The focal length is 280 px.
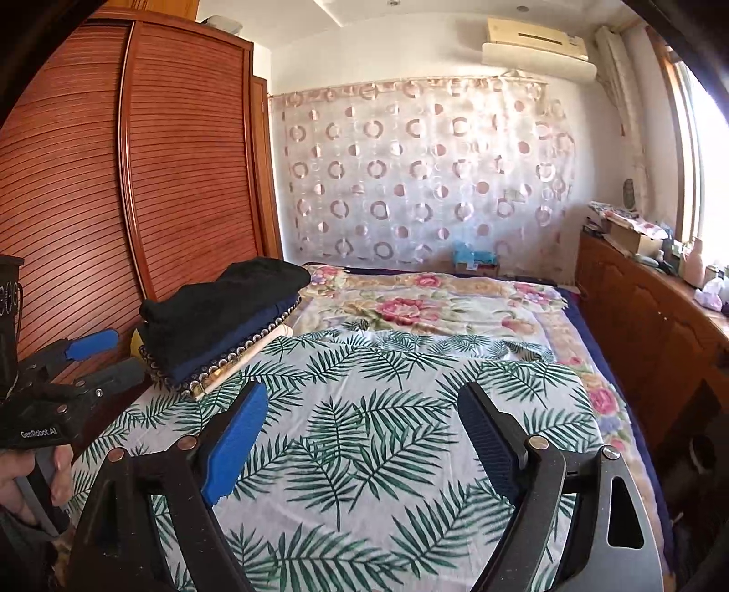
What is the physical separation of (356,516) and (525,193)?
209.9cm

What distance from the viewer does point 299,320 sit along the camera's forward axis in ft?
3.66

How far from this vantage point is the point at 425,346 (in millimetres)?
898

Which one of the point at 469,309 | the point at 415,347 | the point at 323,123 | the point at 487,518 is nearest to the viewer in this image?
the point at 487,518

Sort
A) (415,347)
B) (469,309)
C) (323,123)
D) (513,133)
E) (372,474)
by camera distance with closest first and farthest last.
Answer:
(372,474) → (415,347) → (469,309) → (513,133) → (323,123)

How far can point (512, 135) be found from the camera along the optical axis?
1.50 meters

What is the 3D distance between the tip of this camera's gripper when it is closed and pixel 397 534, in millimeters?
195

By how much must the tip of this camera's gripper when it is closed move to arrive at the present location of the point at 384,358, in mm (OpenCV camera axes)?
(32, 44, 336)

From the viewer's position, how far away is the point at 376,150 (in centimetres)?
182.3

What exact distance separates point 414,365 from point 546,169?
1947 mm

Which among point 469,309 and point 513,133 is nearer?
point 469,309

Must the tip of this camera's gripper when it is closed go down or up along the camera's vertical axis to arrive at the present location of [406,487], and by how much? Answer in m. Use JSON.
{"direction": "down", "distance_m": 0.151}

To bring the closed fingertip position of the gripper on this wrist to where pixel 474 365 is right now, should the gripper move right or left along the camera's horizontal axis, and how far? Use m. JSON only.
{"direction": "right", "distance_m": 0.175}

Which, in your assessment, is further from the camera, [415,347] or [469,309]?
[469,309]

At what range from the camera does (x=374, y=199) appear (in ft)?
6.55

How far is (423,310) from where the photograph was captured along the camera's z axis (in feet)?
3.77

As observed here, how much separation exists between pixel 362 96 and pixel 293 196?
0.98 meters

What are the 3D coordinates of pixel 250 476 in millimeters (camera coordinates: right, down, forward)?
(-131, 192, 267)

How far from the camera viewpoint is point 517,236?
5.917ft

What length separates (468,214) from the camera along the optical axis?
6.119 feet

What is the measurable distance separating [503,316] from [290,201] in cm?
186.5

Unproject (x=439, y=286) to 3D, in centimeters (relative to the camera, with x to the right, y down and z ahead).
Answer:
(36.7, -11.1, 134.7)

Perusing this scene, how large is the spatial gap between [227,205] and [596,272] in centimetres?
215.5

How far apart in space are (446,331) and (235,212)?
3.274 feet

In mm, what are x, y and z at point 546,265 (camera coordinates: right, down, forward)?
(1380, -335, 1806)

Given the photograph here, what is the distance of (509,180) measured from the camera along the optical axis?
1654 mm
